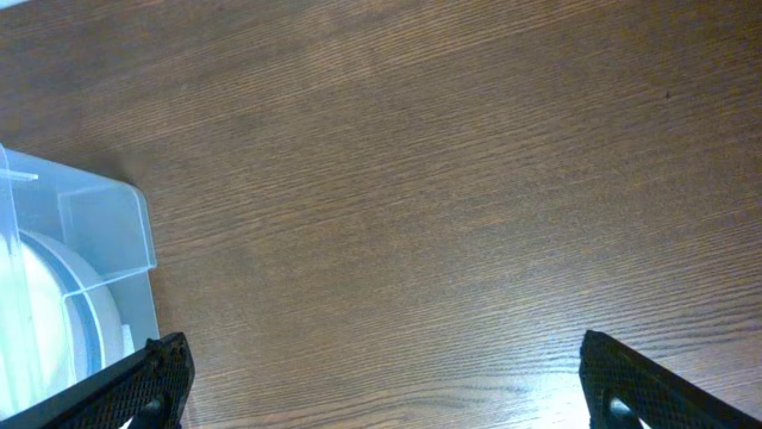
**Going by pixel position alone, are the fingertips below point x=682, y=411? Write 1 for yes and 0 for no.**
0

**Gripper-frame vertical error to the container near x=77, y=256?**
8.4 centimeters down

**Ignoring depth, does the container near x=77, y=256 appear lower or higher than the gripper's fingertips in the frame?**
higher

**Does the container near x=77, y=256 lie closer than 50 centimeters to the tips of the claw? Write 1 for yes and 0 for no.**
1

